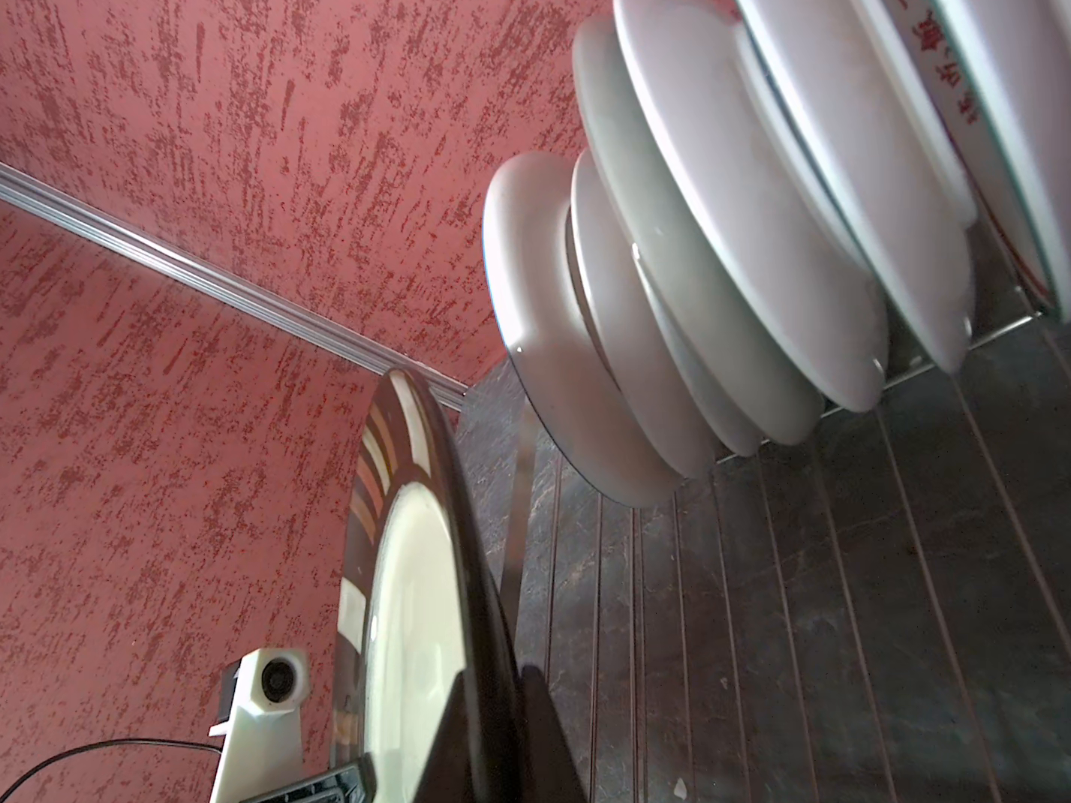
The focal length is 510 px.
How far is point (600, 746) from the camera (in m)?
0.336
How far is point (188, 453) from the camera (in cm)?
72.4
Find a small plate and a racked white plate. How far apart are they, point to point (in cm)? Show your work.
Small plate: pixel (572, 391), depth ≈ 22.7 cm
Racked white plate: pixel (762, 381), depth ≈ 18.8 cm
Difference in the image plane ≈ 6.5 cm
Depth difference = 22.7 − 18.8 = 3.9 cm
Straight-line distance = √(difference in the image plane² + depth difference²) = √(6.5² + 3.9²) = 7.6 cm
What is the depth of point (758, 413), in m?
0.196
